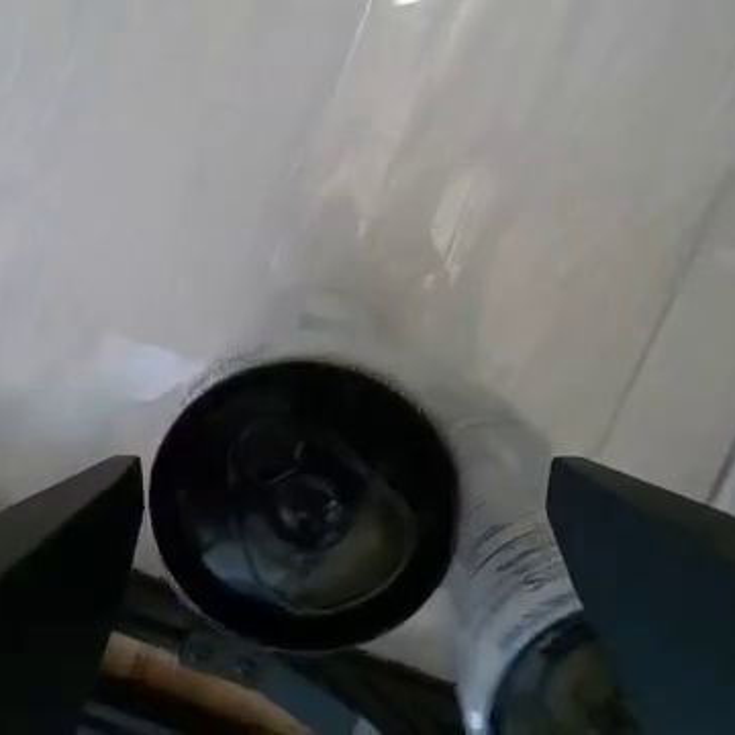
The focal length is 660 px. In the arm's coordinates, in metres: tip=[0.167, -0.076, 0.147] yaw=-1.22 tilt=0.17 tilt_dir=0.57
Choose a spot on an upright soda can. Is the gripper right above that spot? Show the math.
Upright soda can: at (305, 503)
Where the gripper would land: (355, 489)
Offset right in the image ≈ -0.008 m
Offset up in the image ≈ -0.002 m
Image right, in the arm's axes = (cos(yaw), sin(yaw)) = (cos(-1.22), sin(-1.22)) = (0.344, -0.939)
Image up, in the arm's axes = (-sin(yaw), cos(yaw)) = (0.939, 0.344)
Move = offset right × image right + offset up × image up = -0.008 × (0.344, -0.939) + (-0.002) × (0.939, 0.344) = (-0.005, 0.007) m
Goal = tip + move = (0.167, -0.076) + (-0.005, 0.007) = (0.162, -0.069) m
Distance to move = √((-0.005)² + 0.007²) = 0.009 m
Lined up (within 0.02 m)? 0.009 < 0.02, so yes
